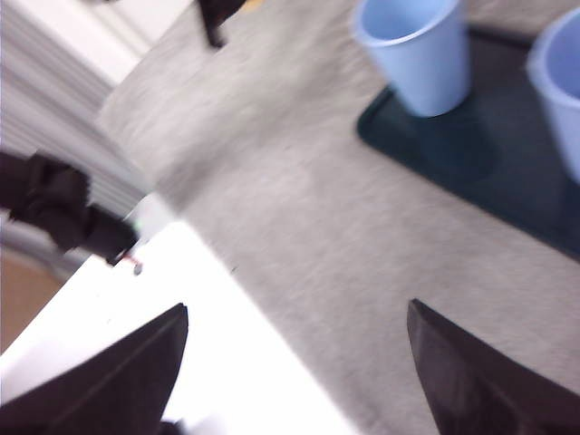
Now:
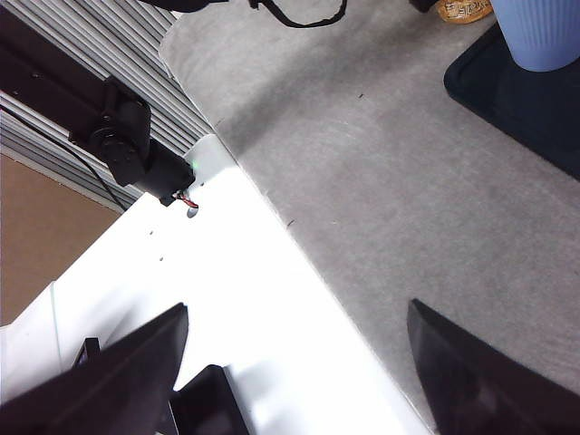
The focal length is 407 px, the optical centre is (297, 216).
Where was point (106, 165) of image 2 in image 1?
[46, 234]
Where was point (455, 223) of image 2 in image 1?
[378, 253]
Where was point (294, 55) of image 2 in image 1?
[226, 115]
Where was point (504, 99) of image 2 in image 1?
[406, 142]
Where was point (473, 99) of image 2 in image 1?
[381, 143]
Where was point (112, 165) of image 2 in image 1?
[52, 235]
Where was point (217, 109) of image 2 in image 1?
[157, 169]
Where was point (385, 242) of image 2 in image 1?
[320, 278]
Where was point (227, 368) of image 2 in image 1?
[178, 424]
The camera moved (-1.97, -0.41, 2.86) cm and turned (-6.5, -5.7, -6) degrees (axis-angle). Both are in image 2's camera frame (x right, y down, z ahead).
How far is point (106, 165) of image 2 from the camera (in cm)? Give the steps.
Same point in image 1: (46, 234)
Lens distortion: small
With the camera's turn undone = (46, 234) rotated by (6.5, 5.7, 6) degrees = (100, 165)
Disparity in x = 100 − 106 = -6 px, too small to triangulate
Depth ≈ 43.7 cm
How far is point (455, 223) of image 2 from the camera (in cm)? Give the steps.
Same point in image 1: (378, 253)
Lens distortion: small
With the camera's turn undone = (378, 253) rotated by (6.5, 5.7, 6) degrees = (419, 218)
Disparity in x = 419 − 455 = -36 px
Pixels from centre = 419 − 297 = 122 px
Depth = (focal length × move right − pixels from centre × move ahead) ÷ disparity = (407 × (-1.97) − 122 × 2.86) ÷ (-36) = (-801.79 − 348.92) ÷ (-36) = -1150.71 ÷ (-36) = 32.0 cm
